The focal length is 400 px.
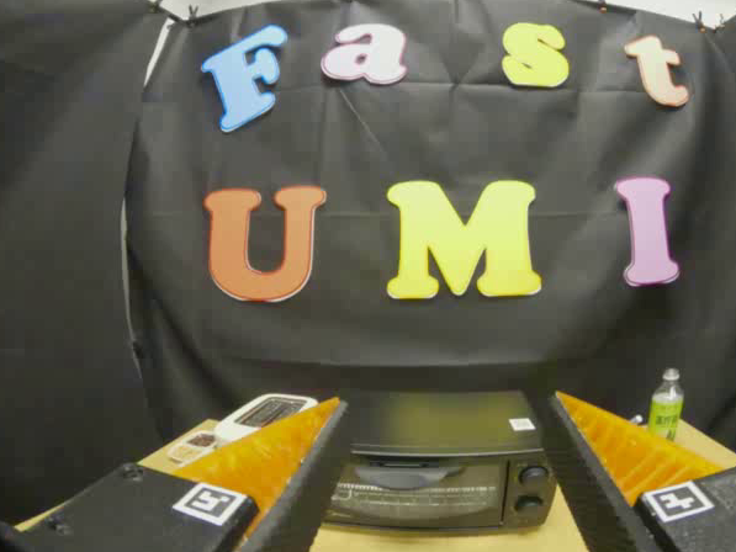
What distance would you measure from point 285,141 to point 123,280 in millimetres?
612

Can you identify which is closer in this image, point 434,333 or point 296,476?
point 296,476

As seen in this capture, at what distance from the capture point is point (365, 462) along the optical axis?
430 millimetres

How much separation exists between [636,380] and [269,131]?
1.158 meters

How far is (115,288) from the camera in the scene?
33.82 inches

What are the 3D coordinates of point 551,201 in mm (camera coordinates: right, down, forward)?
(417, -195, 826)

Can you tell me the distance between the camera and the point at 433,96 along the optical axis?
2.892ft

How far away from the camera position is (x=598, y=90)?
2.660 feet

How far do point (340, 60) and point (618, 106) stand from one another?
762 millimetres

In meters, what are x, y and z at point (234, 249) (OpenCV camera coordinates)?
(-0.322, -0.066, 0.913)

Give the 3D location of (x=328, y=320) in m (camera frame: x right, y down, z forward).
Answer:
(-0.090, 0.114, 0.875)

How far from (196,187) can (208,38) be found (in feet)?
1.931

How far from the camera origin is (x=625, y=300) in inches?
30.17

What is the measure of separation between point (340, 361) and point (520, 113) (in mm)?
799

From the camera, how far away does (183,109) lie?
0.944m

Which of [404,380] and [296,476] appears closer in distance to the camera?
[296,476]

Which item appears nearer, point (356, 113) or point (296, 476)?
point (296, 476)

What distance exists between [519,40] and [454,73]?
0.791 feet

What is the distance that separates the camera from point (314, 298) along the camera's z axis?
0.883 meters

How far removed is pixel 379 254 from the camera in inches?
34.41

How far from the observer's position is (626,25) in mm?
802
